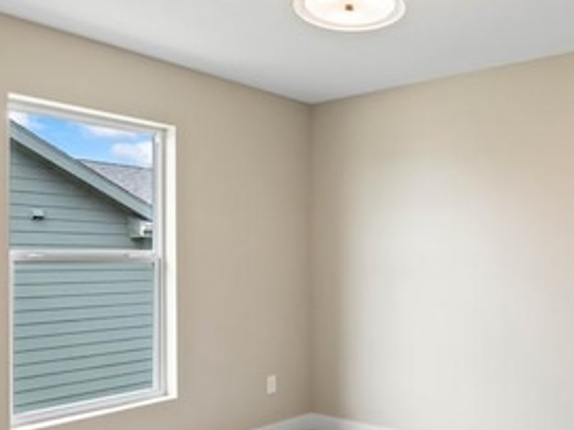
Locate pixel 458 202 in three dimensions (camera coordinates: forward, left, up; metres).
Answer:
(3.90, -1.13, 0.09)

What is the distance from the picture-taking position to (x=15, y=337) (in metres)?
3.48

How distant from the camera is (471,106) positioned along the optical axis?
3.86m

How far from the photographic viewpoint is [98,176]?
3.84 meters

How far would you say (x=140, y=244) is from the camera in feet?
13.2

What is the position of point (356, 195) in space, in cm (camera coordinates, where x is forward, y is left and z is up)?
(454, -53, 14)

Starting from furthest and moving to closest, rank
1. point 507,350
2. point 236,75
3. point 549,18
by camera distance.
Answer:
point 236,75 → point 507,350 → point 549,18

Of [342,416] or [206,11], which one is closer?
[206,11]

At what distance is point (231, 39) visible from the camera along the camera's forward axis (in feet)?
11.7

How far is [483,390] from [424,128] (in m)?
1.79

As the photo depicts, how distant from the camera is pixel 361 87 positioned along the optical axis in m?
4.37

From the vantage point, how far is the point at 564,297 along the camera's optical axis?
3293mm

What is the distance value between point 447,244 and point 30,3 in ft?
8.48

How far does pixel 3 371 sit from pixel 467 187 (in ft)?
8.95

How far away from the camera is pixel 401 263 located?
13.9 feet

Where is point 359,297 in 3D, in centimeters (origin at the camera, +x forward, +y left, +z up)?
(448, -54, -61)

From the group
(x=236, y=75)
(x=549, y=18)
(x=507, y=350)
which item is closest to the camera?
(x=549, y=18)

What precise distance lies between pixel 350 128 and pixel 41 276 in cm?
222

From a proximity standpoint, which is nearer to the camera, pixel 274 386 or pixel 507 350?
pixel 507 350

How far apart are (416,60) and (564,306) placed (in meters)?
1.72

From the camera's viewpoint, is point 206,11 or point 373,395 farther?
point 373,395

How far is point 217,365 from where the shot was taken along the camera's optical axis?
13.7 feet

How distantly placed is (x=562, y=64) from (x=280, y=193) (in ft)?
7.14
